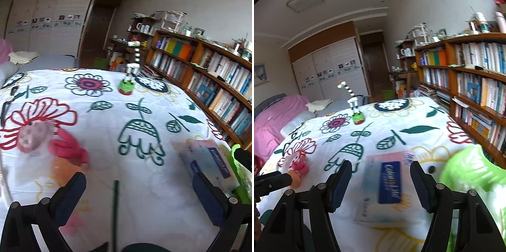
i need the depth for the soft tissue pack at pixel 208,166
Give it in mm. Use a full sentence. From where the picture was taken, the soft tissue pack at pixel 208,166 is about 183 mm away.
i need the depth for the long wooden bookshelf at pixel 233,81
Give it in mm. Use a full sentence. From where the picture was taken, the long wooden bookshelf at pixel 233,81 is about 693 mm away.
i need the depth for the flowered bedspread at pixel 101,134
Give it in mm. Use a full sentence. From where the picture was taken, the flowered bedspread at pixel 101,134 is about 244 mm away.
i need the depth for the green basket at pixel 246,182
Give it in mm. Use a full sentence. From where the picture was taken, the green basket at pixel 246,182 is about 163 mm away.
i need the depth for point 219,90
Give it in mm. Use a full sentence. From where the picture was taken, point 219,90 is about 780 mm away.
